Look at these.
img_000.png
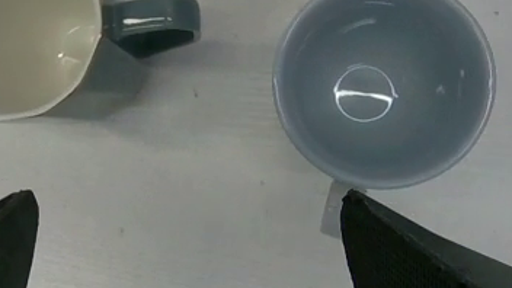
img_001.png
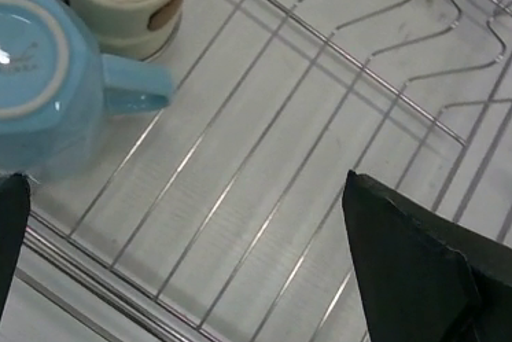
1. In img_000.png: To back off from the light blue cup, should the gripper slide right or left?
left
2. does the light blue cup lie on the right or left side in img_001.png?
left
